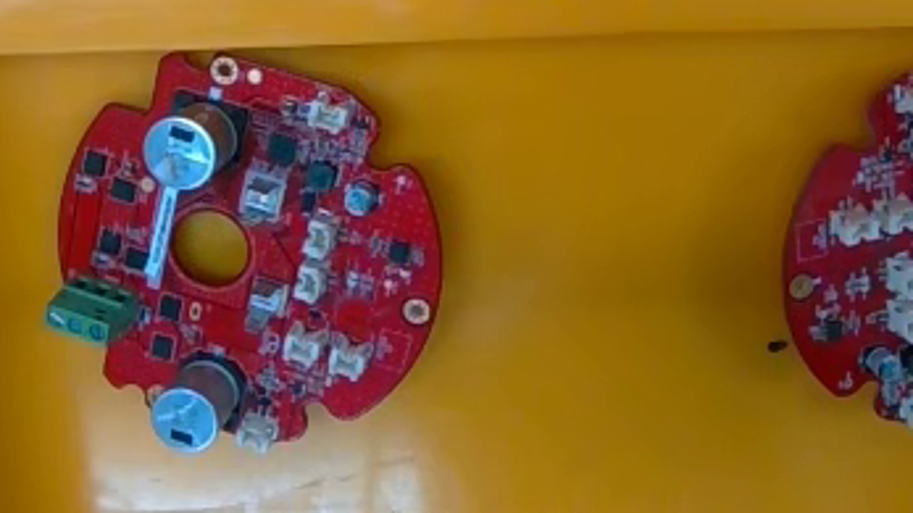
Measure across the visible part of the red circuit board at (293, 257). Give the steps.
Physical span ≈ 9.1 cm
Endpoints: (67, 184), (438, 304)
Apparent span = √((438 − 67)² + (304 − 184)²) = 390 px
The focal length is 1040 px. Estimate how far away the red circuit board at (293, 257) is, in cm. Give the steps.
Distance from the camera = focal length × physical span / apparent span = 1040 × 9.1 / 390 = 24.3 cm
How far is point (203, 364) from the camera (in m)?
0.245
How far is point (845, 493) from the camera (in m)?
0.277
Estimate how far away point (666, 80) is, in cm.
24.0
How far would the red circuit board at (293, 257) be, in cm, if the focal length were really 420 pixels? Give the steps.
Distance from the camera = focal length × physical span / apparent span = 420 × 9.1 / 390 = 9.8 cm
